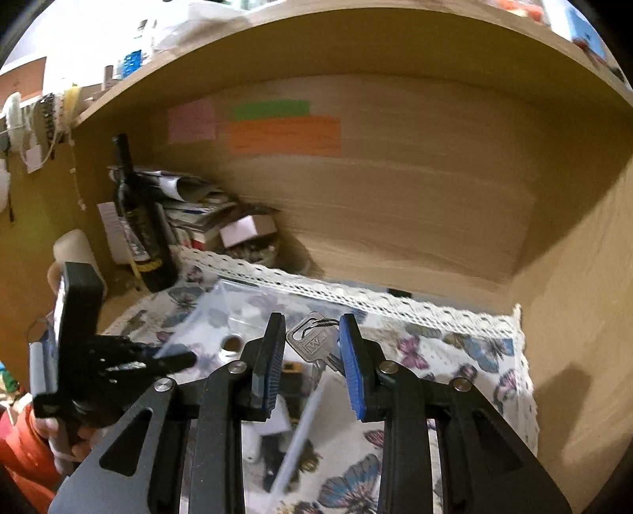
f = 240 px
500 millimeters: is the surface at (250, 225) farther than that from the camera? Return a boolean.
false
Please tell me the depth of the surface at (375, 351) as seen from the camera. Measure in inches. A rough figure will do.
about 4 inches
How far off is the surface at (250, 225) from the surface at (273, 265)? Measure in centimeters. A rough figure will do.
about 8 centimeters
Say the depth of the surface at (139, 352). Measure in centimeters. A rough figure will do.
about 19 centimeters
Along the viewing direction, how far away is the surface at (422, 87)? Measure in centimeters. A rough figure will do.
about 24 centimeters
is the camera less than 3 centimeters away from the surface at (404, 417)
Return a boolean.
false
